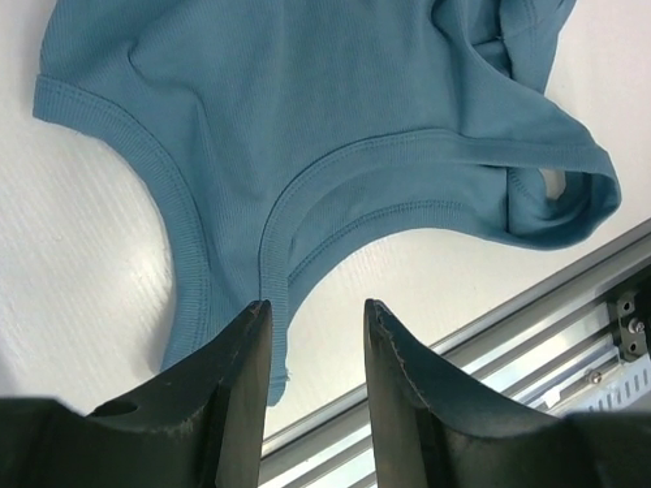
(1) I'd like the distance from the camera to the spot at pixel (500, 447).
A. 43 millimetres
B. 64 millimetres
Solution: A
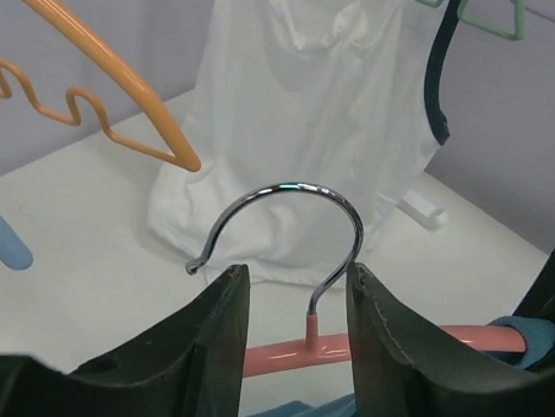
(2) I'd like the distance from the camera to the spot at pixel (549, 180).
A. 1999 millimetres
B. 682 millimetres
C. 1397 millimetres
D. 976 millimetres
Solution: B
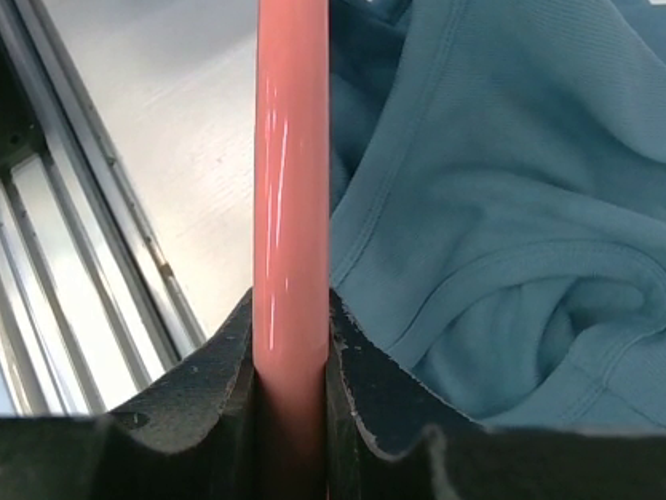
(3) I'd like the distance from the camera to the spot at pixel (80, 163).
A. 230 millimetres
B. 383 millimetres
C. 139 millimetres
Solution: B
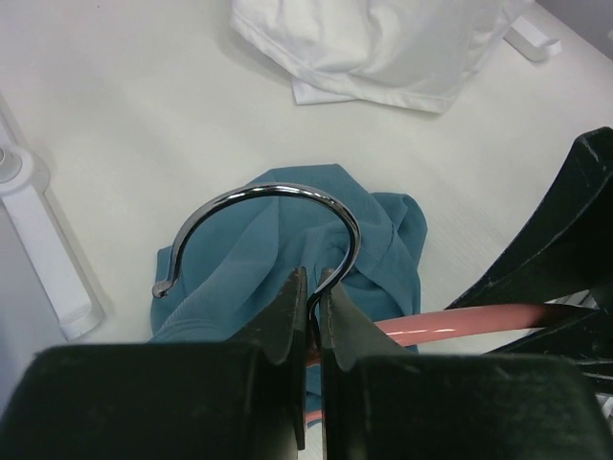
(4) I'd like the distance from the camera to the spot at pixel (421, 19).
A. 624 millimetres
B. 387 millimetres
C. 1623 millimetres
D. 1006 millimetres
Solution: B
